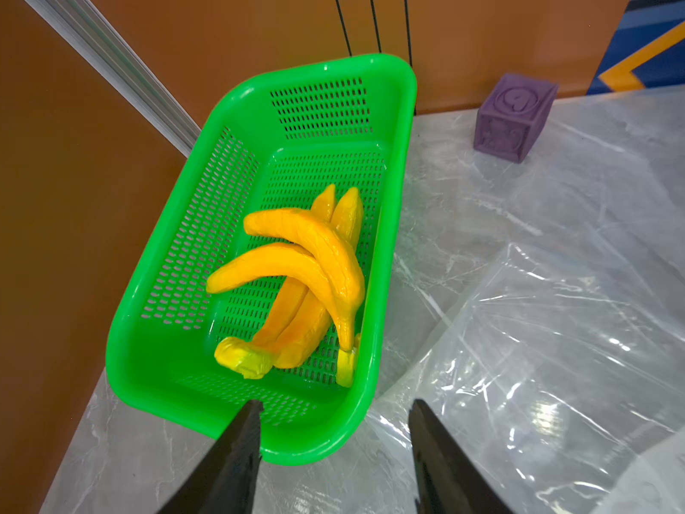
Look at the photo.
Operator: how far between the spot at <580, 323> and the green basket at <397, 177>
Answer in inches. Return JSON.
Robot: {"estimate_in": 7.7}
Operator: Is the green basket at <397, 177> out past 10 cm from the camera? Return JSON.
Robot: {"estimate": true}
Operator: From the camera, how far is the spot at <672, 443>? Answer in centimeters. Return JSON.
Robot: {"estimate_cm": 21.1}
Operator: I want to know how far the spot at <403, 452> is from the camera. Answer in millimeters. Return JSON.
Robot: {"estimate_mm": 255}
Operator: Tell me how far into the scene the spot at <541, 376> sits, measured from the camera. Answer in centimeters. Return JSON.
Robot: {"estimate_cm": 24.7}
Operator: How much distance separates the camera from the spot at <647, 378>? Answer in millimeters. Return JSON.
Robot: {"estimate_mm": 228}
